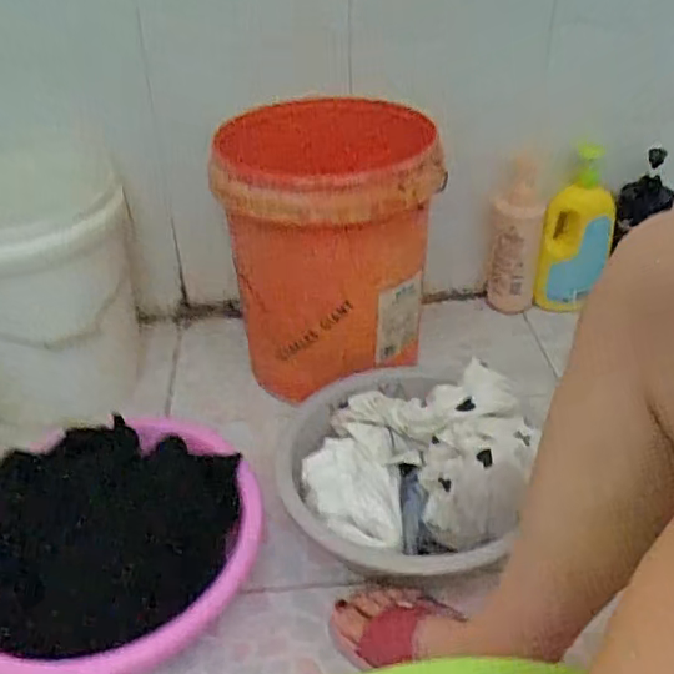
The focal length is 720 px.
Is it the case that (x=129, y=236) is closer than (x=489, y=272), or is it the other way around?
(x=129, y=236)

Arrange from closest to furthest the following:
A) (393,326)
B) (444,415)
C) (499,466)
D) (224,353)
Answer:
(499,466) → (444,415) → (393,326) → (224,353)

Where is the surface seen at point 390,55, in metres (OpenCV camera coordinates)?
(0.048, -0.255, 0.649)

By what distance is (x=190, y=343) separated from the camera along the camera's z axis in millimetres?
1162

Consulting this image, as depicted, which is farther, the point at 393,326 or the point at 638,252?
the point at 638,252

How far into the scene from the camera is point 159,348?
1.09 meters

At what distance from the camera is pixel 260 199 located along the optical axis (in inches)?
31.73

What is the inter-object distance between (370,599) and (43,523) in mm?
354

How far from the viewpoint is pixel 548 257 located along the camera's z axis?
115.8cm

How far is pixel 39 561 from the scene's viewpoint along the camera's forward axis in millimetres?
745

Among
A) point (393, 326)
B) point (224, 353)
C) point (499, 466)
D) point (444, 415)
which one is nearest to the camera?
point (499, 466)

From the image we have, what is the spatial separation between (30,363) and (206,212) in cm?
31.2

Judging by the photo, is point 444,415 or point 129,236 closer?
point 444,415

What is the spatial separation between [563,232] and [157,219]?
633 mm

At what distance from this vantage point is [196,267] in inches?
45.21

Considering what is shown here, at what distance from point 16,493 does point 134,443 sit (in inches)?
5.08

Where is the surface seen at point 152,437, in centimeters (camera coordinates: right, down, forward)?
(-20.9, 11.4, 81.4)

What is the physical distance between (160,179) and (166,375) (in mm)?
306

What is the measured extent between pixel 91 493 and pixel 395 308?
17.55 inches

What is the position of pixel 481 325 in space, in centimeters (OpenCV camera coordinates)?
(26.4, -2.2, 131.5)

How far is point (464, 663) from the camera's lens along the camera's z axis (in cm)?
51.4

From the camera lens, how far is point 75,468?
0.79 meters

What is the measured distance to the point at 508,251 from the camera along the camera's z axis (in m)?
1.21
